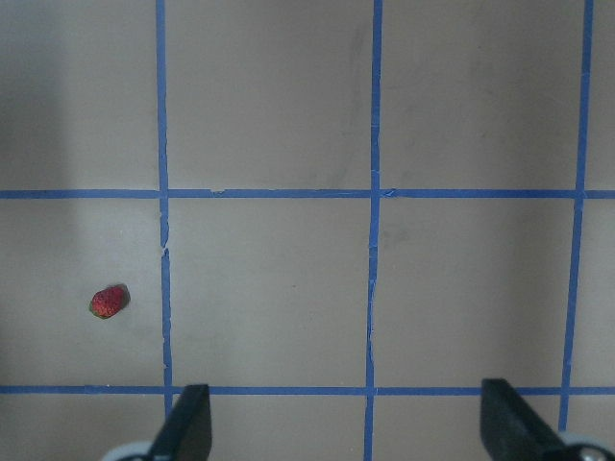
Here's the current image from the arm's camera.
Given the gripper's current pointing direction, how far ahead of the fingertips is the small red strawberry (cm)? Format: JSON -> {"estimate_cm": 33.9}
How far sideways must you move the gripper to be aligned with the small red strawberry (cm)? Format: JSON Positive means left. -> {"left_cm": 23.9}
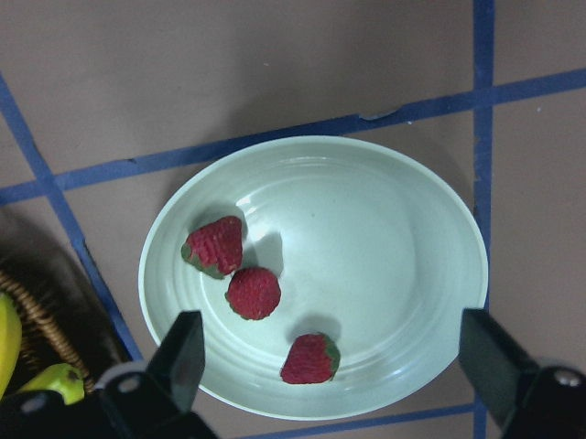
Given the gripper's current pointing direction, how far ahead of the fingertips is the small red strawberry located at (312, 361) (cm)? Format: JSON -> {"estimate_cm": 9.3}
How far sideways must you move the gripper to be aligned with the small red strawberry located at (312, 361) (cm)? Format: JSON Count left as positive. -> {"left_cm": 0.6}
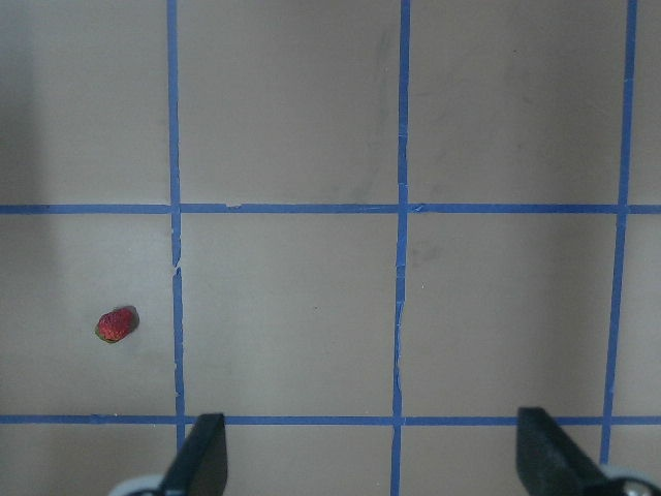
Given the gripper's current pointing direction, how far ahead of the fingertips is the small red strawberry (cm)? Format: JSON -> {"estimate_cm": 33.6}
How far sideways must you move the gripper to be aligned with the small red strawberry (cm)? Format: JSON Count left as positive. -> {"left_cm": 24.2}
